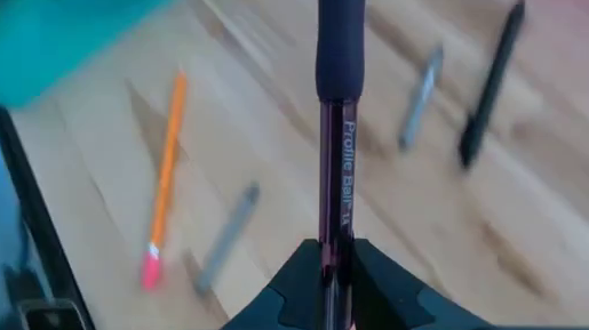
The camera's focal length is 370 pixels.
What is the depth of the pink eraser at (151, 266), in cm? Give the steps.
Real span ≈ 2.7 cm
Edge pixels: (151, 254), (151, 289)
Span in pixels = 289 − 254 = 35 px
Distance = focal length × real span / span in pixels = 370 × 2.7 / 35 = 28.5 cm
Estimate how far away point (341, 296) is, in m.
0.10
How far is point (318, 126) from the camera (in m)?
0.29
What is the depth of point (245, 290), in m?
0.26
